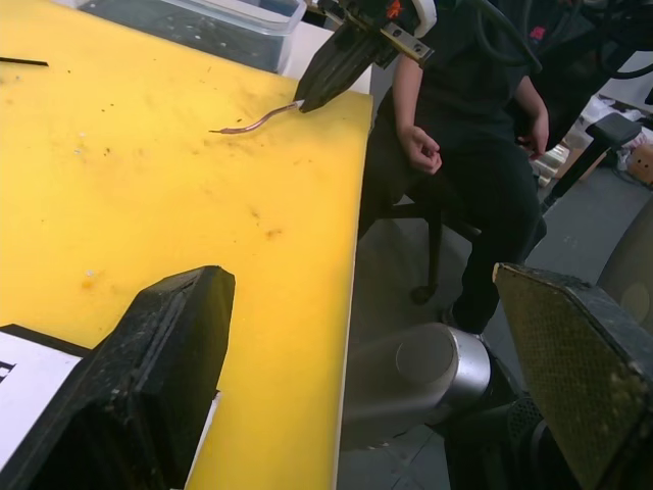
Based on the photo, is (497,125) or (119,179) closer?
(119,179)

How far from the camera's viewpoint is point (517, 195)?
935mm

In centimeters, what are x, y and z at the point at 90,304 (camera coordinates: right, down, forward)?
(-10.1, 2.5, 17.0)

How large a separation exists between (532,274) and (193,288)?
0.234 ft

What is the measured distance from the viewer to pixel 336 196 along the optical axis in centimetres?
27.0

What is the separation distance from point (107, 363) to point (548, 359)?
0.079 metres

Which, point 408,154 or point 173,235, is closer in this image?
point 173,235

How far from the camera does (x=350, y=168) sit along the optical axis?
11.66 inches

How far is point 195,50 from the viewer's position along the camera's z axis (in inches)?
14.43

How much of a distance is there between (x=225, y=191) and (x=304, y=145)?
0.276 feet

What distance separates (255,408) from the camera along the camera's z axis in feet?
0.528

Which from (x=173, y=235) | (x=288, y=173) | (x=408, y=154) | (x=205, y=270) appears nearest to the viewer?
(x=205, y=270)

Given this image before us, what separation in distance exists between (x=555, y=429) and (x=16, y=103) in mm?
314

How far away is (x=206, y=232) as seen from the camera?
0.710ft

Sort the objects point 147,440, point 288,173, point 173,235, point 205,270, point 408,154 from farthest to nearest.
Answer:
point 408,154 > point 288,173 > point 173,235 > point 205,270 > point 147,440

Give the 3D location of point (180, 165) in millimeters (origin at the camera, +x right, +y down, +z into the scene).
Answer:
(-90, -49, 247)

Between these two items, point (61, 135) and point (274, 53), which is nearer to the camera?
point (61, 135)

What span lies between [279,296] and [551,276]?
0.138 meters

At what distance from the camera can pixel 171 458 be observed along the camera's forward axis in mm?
65

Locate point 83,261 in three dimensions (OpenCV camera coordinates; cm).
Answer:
(-11.2, 0.7, 18.3)

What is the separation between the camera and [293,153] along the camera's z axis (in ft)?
0.951

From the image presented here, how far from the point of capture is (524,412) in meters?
0.280

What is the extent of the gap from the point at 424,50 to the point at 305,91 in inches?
3.77
